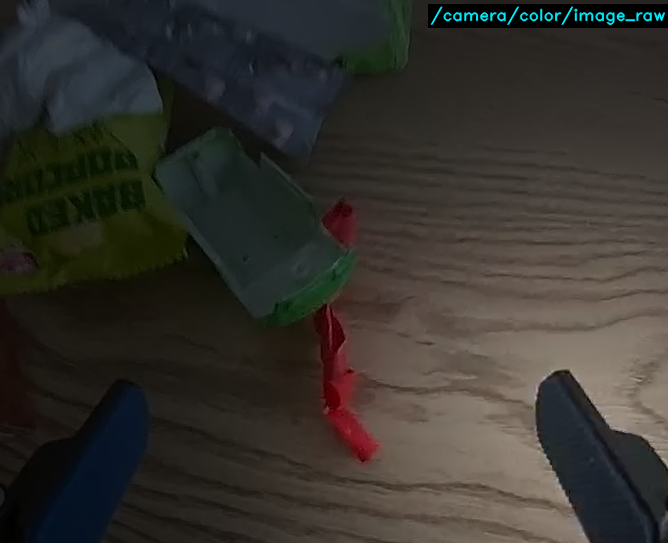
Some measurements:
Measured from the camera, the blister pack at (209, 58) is 152 mm away.
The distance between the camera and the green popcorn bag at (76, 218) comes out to 152 mm.
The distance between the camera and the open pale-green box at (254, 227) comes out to 164 mm.
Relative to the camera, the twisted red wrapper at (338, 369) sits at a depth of 153 mm.
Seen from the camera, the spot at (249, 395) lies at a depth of 161 mm.
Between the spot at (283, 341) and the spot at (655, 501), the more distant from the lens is the spot at (283, 341).
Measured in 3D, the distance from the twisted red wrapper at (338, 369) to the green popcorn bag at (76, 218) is 91 mm.
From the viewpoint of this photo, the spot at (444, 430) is 150 mm away.
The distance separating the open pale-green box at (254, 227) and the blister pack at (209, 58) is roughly 54 mm.
